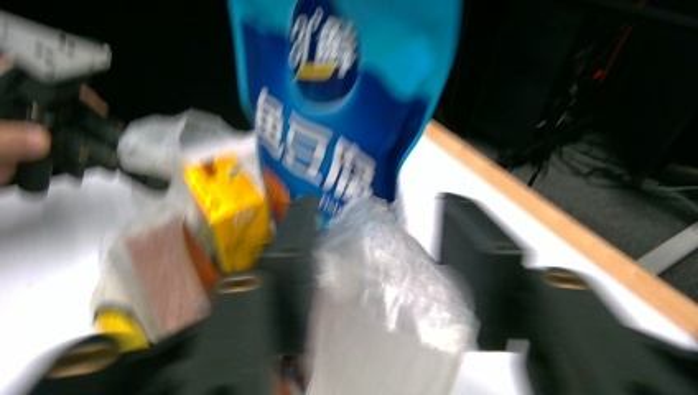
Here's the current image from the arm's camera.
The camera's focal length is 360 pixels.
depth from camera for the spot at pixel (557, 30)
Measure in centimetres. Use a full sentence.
The spot at pixel (557, 30) is at a depth of 125.2 cm.
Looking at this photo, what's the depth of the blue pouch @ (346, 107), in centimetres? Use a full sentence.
The blue pouch @ (346, 107) lies at roughly 20.1 cm from the camera.
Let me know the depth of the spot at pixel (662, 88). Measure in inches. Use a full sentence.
The camera is separated from the spot at pixel (662, 88) by 52.0 in.
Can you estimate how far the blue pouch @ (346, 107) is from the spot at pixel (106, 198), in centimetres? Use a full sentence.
The blue pouch @ (346, 107) lies at a distance from the spot at pixel (106, 198) of about 33.1 cm.
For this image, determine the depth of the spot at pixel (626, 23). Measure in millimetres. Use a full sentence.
Seen from the camera, the spot at pixel (626, 23) lies at a depth of 851 mm.
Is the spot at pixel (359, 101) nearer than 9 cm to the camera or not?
No.
